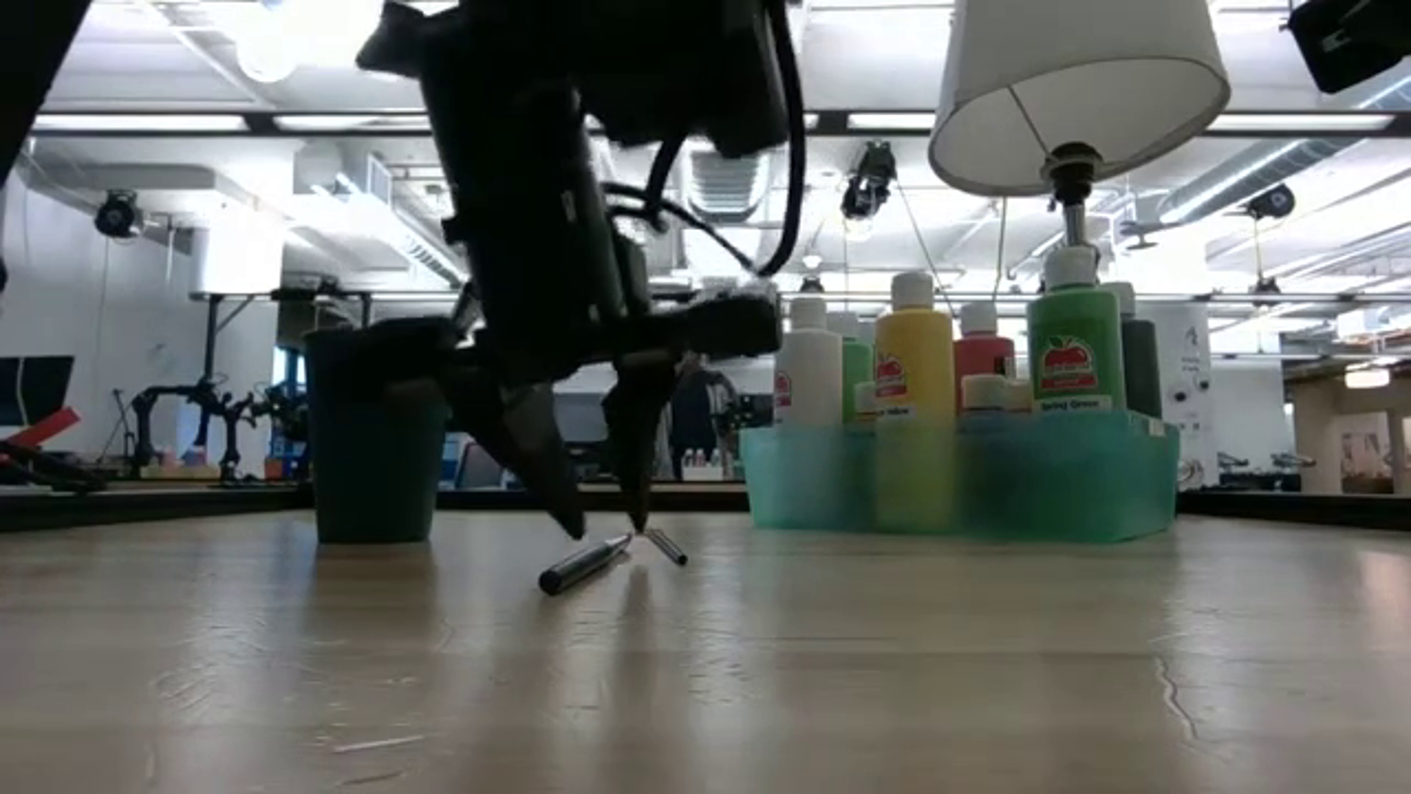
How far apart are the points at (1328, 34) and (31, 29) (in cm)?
74.9
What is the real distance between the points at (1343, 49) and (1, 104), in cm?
77.7
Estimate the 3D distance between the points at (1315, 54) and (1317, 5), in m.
0.03
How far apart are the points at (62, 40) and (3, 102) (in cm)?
4.3
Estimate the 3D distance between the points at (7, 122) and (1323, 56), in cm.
76.7
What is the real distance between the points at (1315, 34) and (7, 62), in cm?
75.4
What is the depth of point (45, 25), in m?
0.36
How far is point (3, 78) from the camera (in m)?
0.36
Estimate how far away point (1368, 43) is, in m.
0.45
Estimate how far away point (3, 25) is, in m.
0.35
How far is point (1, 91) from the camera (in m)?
0.36
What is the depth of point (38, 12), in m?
0.36
